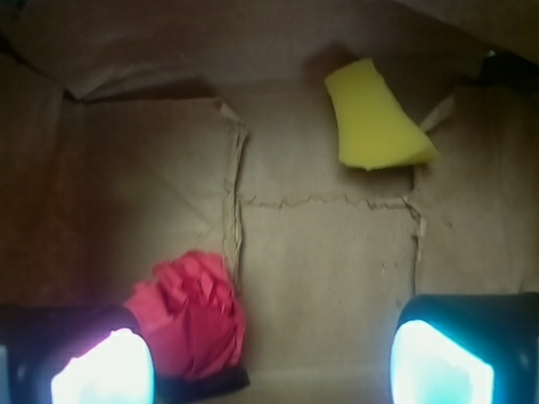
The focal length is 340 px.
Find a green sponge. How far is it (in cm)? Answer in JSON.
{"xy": [373, 115], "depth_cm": 16.7}
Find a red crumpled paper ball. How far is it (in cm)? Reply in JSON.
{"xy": [193, 312], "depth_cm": 13.7}
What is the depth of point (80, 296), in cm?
18.8
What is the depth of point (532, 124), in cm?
17.1
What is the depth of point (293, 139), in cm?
20.0
